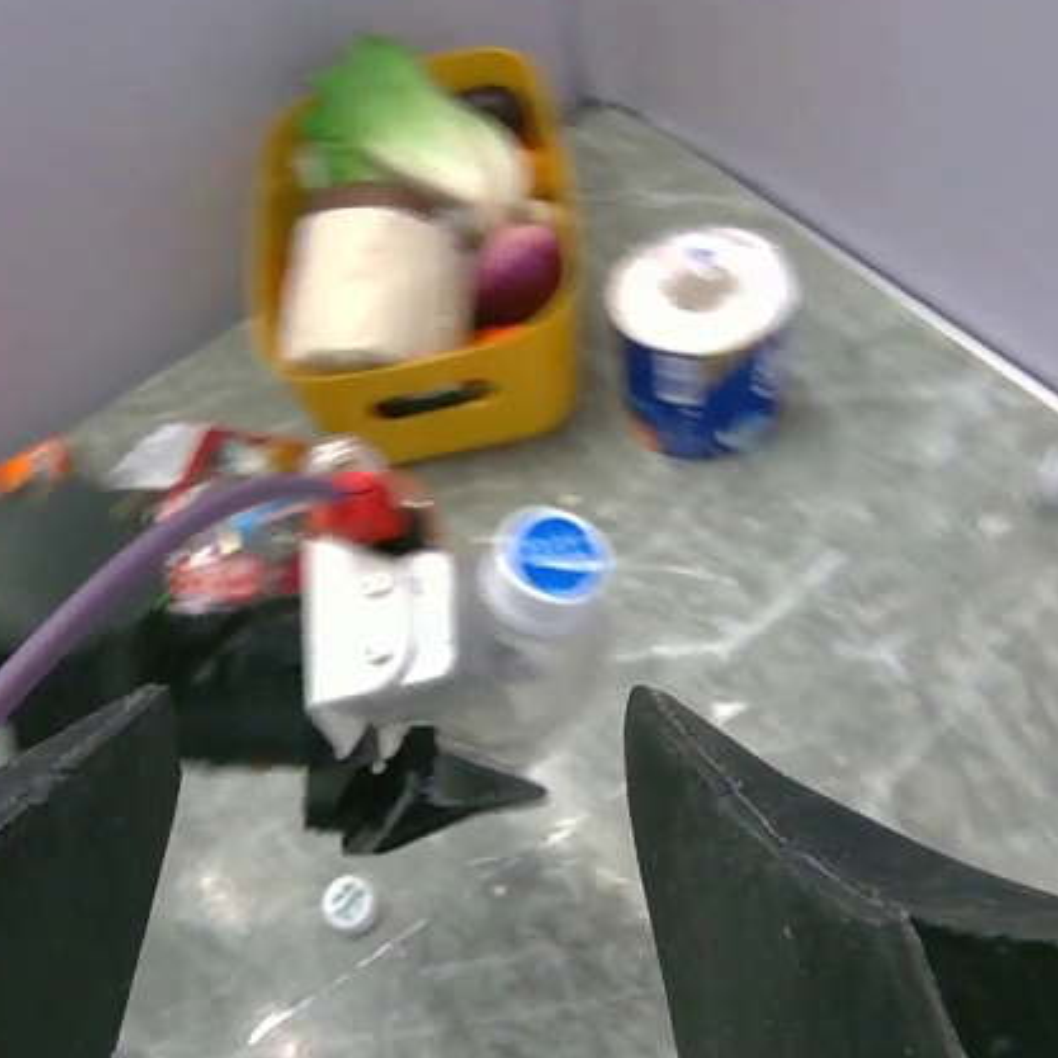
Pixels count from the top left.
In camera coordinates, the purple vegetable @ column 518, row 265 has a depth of 634 mm.
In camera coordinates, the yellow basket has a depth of 633 mm.
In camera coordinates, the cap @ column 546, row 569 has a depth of 270 mm.
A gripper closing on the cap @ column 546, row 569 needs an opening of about 32 mm.
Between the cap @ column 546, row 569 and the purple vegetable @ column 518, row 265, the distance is 417 mm.
